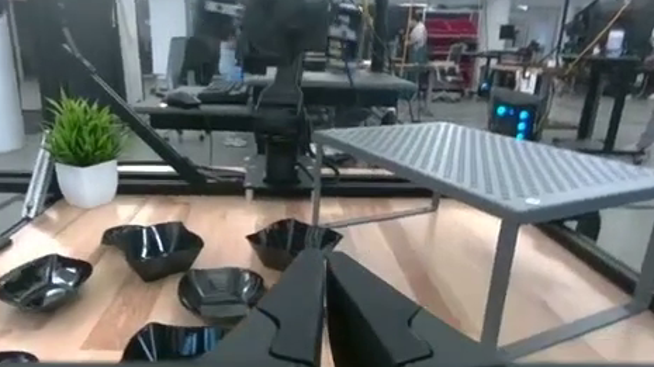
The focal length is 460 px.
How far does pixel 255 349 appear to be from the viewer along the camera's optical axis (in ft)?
0.195

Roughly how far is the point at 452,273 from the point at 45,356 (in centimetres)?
41.9

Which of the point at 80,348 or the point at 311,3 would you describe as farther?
the point at 311,3

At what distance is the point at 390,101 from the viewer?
1289 millimetres

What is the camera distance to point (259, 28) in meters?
0.493

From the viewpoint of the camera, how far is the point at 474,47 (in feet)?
14.770

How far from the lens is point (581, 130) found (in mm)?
4394

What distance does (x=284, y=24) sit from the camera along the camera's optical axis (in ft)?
1.641

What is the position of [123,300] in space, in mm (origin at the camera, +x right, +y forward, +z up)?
(-203, 430, -116)

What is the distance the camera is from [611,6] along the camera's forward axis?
408.5cm

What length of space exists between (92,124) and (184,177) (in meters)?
0.170

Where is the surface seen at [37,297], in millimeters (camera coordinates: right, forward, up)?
(-276, 402, -109)

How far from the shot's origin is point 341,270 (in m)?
0.092

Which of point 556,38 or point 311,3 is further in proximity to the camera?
point 556,38

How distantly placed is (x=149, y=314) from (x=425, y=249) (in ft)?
1.125

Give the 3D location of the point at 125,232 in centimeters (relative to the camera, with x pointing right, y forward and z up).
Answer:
(-23.1, 49.6, -5.6)

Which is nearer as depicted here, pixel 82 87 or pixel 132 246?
pixel 132 246

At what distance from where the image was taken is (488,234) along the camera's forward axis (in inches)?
25.63

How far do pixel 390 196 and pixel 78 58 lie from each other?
54.6 cm

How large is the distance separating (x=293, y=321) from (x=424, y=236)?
57.8cm

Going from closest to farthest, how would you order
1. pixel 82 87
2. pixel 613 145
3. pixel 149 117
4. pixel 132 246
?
1. pixel 132 246
2. pixel 82 87
3. pixel 149 117
4. pixel 613 145

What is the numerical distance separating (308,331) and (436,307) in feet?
1.383

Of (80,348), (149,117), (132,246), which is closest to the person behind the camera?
(80,348)
